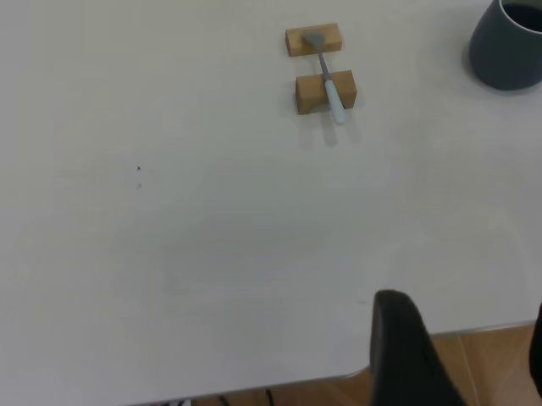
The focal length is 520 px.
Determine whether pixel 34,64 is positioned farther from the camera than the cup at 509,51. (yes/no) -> Yes
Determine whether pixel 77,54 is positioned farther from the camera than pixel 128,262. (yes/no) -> Yes
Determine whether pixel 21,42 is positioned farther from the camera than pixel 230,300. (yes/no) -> Yes
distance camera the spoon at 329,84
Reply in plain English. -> It's roughly 21.2 inches from the lens.
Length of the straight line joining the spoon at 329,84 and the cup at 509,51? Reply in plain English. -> ~7.0 inches
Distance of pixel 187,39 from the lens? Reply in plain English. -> About 24.2 inches.
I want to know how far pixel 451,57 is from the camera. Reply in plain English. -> Maybe 23.7 inches.
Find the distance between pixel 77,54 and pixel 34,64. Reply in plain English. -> roughly 1.9 inches
